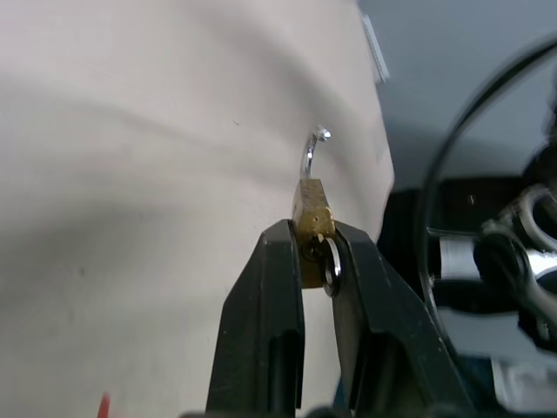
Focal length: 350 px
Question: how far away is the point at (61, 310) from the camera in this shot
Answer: 9.9 centimetres

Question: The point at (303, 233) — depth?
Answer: 9.0 centimetres

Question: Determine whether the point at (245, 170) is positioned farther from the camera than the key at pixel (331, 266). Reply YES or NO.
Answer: YES

